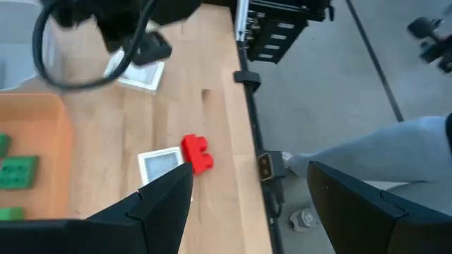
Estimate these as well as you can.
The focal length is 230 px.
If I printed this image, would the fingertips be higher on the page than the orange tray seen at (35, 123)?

no

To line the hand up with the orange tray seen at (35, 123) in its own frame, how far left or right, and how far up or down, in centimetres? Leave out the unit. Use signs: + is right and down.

(-30.7, 5.4)

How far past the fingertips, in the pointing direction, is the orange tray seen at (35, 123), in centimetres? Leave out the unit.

23.4

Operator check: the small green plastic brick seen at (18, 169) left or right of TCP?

left

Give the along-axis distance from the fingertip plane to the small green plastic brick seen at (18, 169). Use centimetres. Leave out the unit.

16.8

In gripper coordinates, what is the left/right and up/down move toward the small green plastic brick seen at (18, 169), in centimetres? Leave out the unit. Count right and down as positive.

(-29.0, 9.8)

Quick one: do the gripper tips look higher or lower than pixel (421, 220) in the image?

higher

